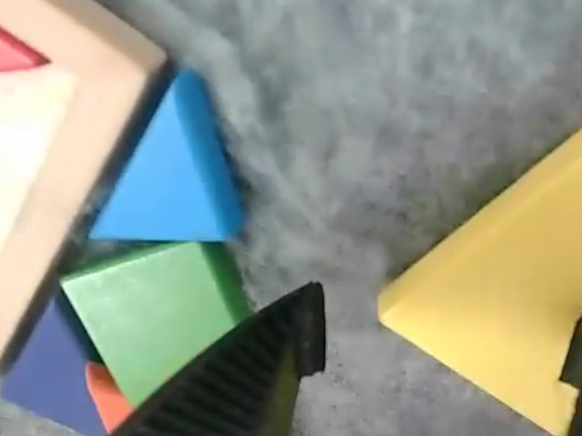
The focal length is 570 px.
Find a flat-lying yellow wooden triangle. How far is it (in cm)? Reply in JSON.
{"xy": [537, 278], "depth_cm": 11.3}
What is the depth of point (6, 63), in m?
0.098
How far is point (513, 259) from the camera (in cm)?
11.1
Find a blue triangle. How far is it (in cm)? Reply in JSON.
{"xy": [168, 176], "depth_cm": 10.9}
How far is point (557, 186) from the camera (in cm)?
10.2
